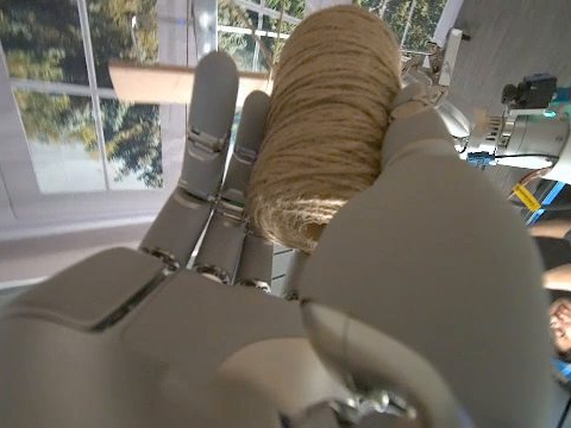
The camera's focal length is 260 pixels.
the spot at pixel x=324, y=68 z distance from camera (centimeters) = 10.2
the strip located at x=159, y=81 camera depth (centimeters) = 24.4
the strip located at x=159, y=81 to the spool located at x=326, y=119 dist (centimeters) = 21.0
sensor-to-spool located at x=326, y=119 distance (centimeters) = 9.7
